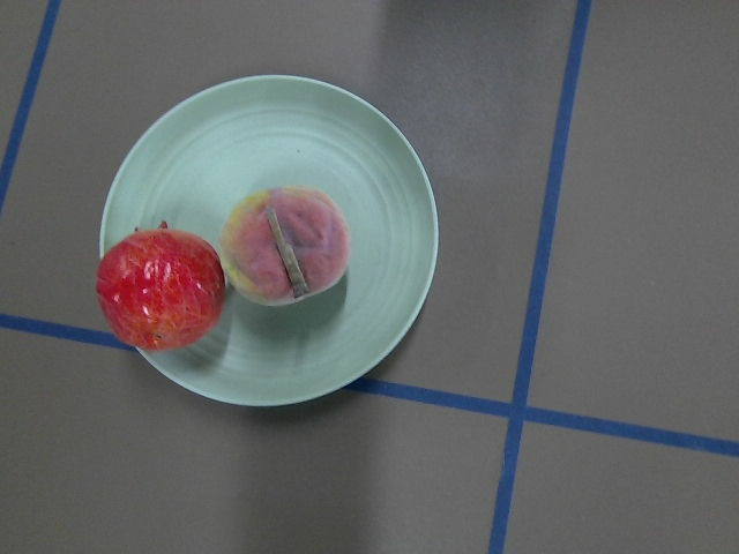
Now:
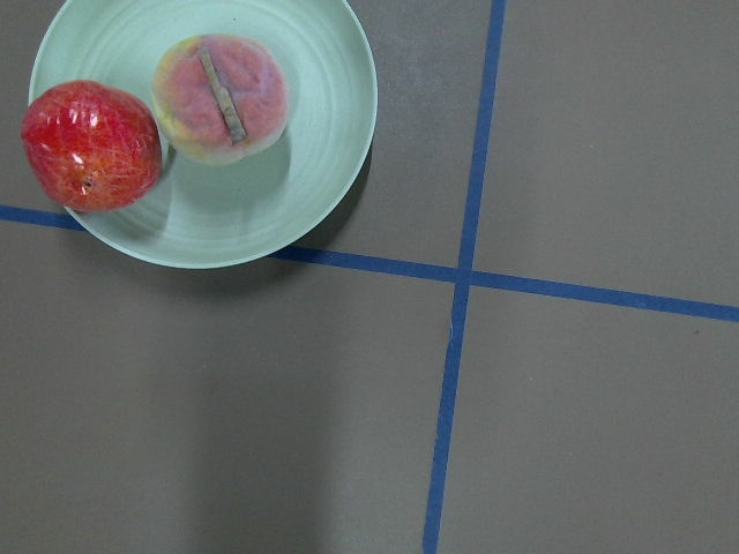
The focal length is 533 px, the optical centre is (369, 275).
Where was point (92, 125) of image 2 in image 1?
[165, 283]
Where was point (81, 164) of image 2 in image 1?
[153, 319]
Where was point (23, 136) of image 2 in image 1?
[98, 290]
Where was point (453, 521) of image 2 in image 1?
out of view
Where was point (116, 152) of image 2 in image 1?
[186, 307]
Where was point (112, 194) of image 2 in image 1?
[180, 340]
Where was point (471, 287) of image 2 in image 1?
[525, 423]
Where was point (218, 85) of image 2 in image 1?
[283, 243]
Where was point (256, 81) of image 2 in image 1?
[320, 238]
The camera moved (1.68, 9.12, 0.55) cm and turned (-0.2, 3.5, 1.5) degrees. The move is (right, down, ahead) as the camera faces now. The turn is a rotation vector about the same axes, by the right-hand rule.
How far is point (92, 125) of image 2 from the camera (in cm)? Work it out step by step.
Same point in image 1: (165, 283)
Lens distortion: small
Without the rotation = (165, 283) rotated by (0.2, -3.5, -1.5) degrees = (127, 287)
Shift in y = 287 − 125 = 162 px
Pixels from centre = 287 − 275 = 12 px
Depth = (focal length × move down − pixels from centre × move ahead) ÷ shift = (533 × 9.12 − 12 × 0.55) ÷ 162 = (4860.96 − 6.6) ÷ 162 = 4854.36 ÷ 162 = 30.0 cm
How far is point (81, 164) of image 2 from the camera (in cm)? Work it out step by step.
Same point in image 1: (153, 319)
Lens distortion: small
Without the rotation = (153, 319) rotated by (0.2, -3.5, -1.5) degrees = (115, 325)
Shift in y = 325 − 164 = 161 px
Pixels from centre = 325 − 275 = 50 px
Depth = (focal length × move down − pixels from centre × move ahead) ÷ shift = (533 × 9.12 − 50 × 0.55) ÷ 161 = (4860.96 − 27.5) ÷ 161 = 4833.46 ÷ 161 = 30.0 cm
